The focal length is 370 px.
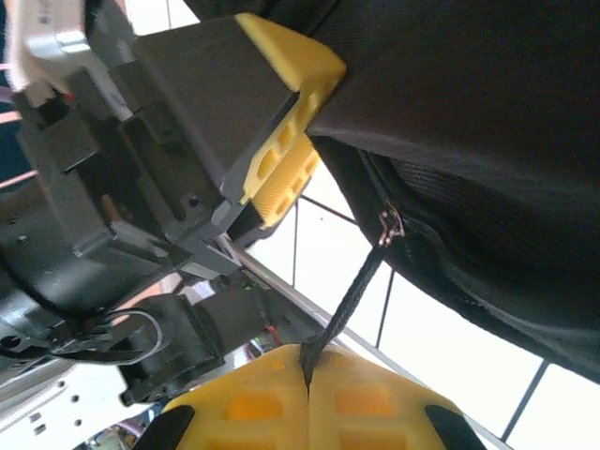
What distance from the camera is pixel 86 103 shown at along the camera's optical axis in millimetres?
115

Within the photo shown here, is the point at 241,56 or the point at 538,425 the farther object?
the point at 538,425

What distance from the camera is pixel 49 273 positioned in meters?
0.117

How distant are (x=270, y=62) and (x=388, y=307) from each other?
208 millimetres

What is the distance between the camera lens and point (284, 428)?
0.189ft

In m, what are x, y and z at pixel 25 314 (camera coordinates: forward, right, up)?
(0.118, -0.088, -0.027)

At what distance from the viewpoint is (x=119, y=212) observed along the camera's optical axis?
92mm

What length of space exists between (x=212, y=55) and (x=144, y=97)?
0.081 feet

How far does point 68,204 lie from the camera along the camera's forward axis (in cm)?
9.1

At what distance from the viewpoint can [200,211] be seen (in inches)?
4.13

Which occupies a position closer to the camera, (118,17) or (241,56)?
(241,56)

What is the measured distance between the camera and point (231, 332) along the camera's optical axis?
36.5cm

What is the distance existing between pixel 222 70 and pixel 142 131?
3.1 cm

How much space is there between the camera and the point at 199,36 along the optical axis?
11.5 centimetres

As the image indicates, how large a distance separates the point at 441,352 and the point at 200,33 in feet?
0.770

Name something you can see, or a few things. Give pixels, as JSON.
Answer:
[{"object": "black zip pull cord", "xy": [352, 295]}, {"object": "metal slider", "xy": [389, 226]}]

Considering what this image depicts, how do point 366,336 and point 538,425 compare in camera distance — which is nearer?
point 538,425

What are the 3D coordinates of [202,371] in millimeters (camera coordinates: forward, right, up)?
(328, -86, -127)
